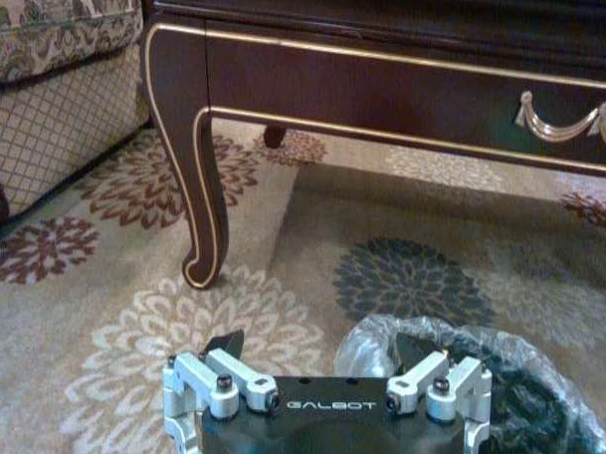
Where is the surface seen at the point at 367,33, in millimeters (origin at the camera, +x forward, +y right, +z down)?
(512, 101, -229)

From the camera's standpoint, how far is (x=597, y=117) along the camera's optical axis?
1.673ft

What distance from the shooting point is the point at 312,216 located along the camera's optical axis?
100.6 cm

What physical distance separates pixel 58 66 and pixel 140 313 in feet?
1.906

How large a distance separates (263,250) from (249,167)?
402 millimetres

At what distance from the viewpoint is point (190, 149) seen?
0.647 meters

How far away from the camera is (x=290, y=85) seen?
0.565m

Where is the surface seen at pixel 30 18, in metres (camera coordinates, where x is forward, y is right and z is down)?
(0.740, -0.622, -0.356)

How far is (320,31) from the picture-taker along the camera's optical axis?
526mm

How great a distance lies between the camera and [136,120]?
1.234 meters

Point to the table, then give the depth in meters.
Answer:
[203, 204], 0.692 meters

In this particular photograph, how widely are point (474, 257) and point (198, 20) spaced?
825 millimetres

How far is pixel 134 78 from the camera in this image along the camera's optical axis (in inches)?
46.19

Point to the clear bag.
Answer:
[500, 374]

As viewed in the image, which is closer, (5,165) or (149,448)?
(149,448)

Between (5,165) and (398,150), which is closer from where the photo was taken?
(5,165)

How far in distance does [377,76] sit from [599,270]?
0.863m

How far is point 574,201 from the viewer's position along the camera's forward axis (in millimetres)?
1219

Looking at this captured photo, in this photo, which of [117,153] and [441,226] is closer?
[441,226]
